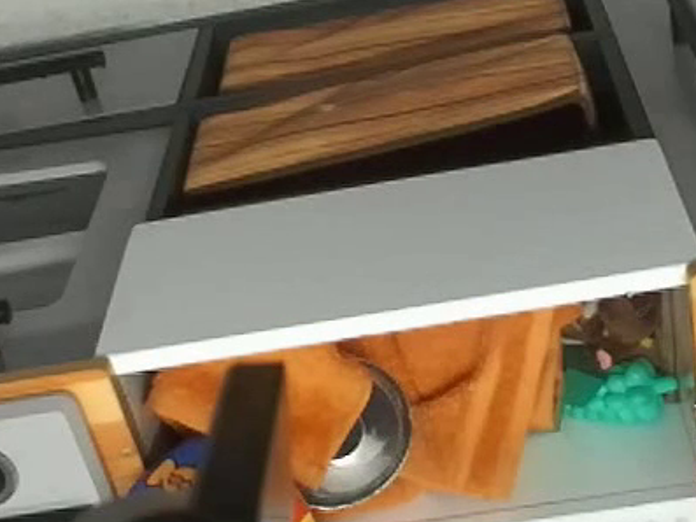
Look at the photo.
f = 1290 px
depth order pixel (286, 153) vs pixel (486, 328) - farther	pixel (286, 153)
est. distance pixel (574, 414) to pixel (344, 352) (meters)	0.191
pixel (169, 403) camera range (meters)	0.790
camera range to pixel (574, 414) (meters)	0.881
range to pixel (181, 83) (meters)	1.139
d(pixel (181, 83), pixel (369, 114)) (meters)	0.218
